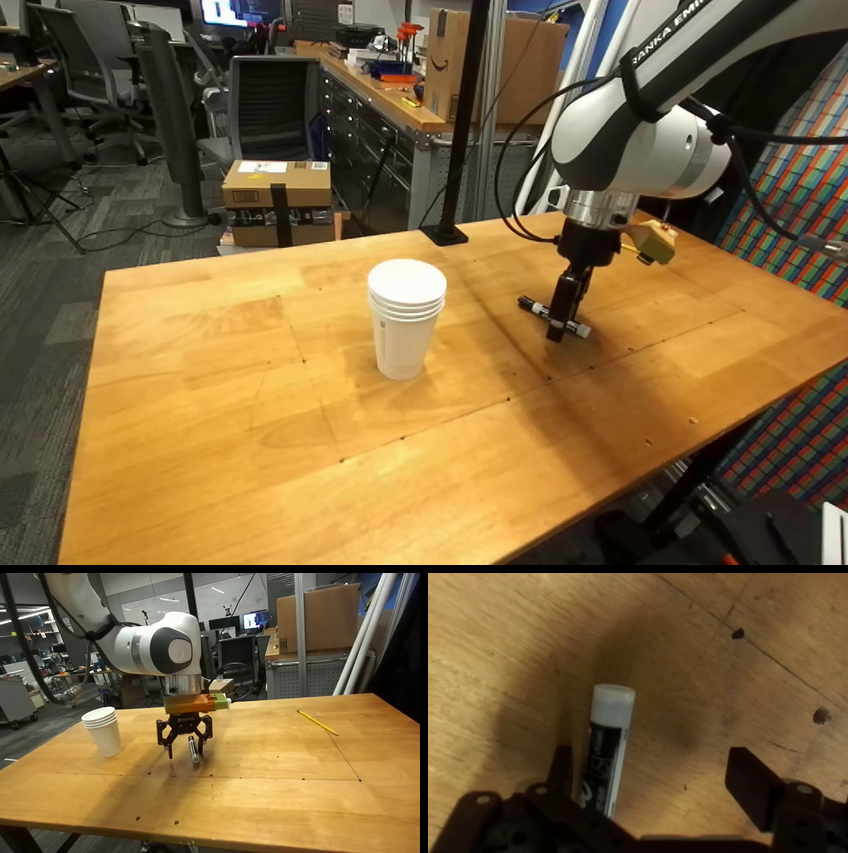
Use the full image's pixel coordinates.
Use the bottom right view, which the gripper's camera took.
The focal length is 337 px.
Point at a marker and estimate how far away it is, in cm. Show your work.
Location: (606, 750)
Edges: (588, 746), (624, 753)
Size in pixels = √((624 - 588)² + (753 - 746)²) = 37 px
Real size ≈ 1.6 cm
Distance = focal length · real size / size in pixels = 337 · 1.6 / 37 = 14.6 cm
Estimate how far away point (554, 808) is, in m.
0.11
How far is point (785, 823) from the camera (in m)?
0.09
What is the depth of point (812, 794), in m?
0.12
